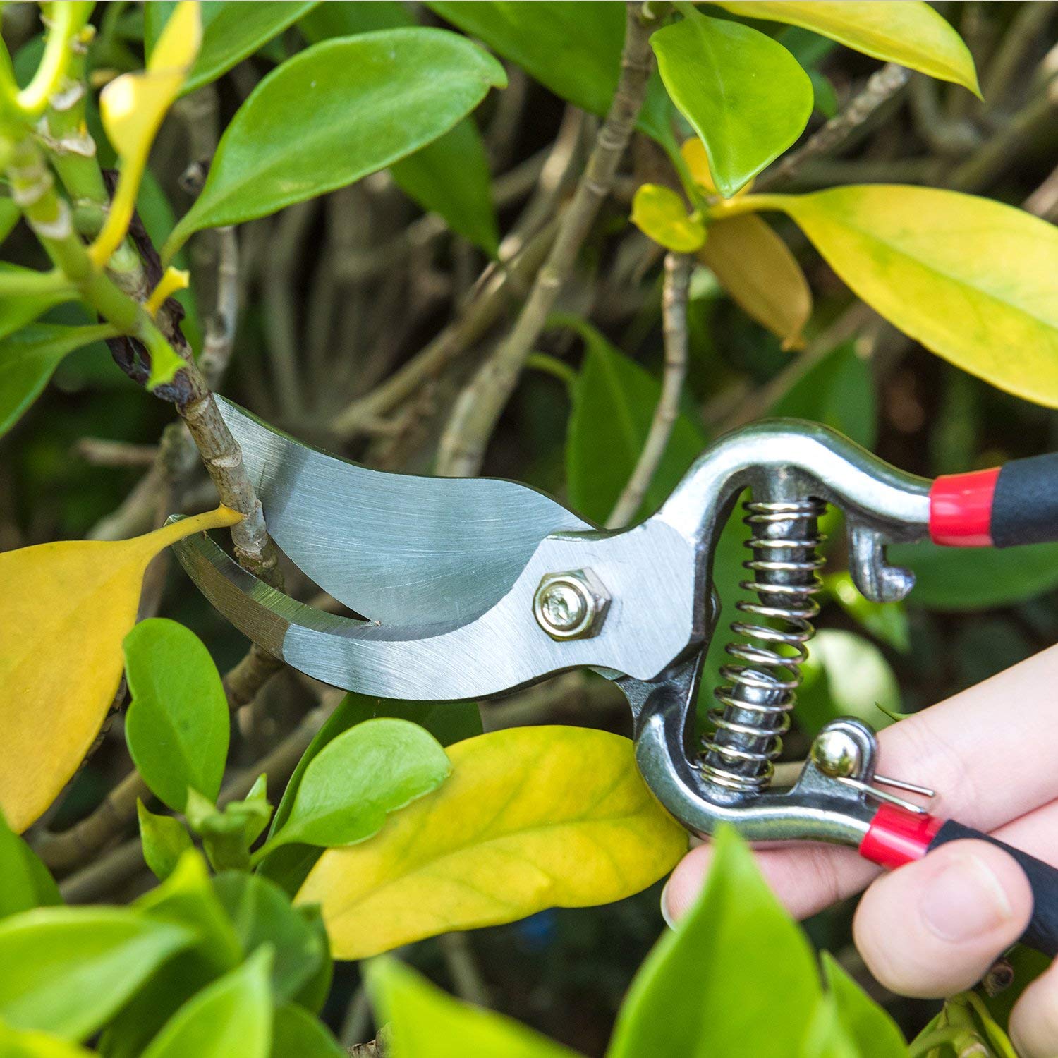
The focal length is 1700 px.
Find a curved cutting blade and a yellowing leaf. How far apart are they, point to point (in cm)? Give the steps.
Curved cutting blade: at (478, 641), depth ~ 24.0 cm
Yellowing leaf: at (499, 841), depth ~ 22.8 cm
Gap in the image plane ~ 2.6 cm
Depth gap = 24.0 - 22.8 = 1.2 cm
Total distance = sqrt(gap in the image plane**2 + depth gap**2) = sqrt(2.6**2 + 1.2**2) = 2.9 cm
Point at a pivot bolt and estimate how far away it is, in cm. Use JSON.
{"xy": [570, 604], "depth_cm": 23.6}
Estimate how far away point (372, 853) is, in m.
0.222
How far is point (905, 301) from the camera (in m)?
0.262
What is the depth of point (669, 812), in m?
0.236
